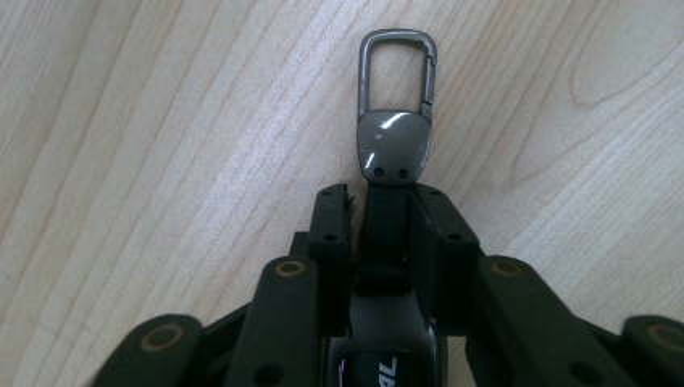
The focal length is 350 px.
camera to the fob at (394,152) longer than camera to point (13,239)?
no
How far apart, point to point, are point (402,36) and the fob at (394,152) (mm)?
36mm
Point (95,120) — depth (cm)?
10.9cm
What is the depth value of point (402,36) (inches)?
3.8in
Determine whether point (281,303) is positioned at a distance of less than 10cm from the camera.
yes
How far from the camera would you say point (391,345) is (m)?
0.088m
